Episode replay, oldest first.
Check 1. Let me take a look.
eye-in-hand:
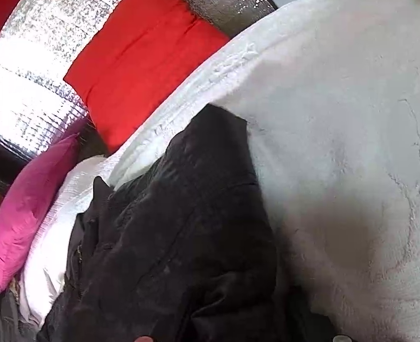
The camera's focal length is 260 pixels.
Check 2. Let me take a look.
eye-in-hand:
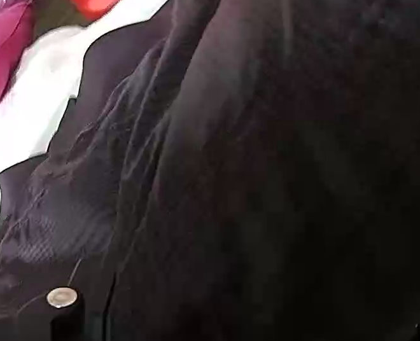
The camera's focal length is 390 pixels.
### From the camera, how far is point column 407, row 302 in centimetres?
Somewhere near 7.4 cm.

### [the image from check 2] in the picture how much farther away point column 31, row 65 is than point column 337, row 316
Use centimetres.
My estimate is 44.5 cm.

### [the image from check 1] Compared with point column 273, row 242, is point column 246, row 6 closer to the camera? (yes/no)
No

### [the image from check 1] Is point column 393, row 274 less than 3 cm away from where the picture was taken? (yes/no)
No

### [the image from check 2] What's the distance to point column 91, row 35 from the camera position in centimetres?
Estimated at 51.7 cm.

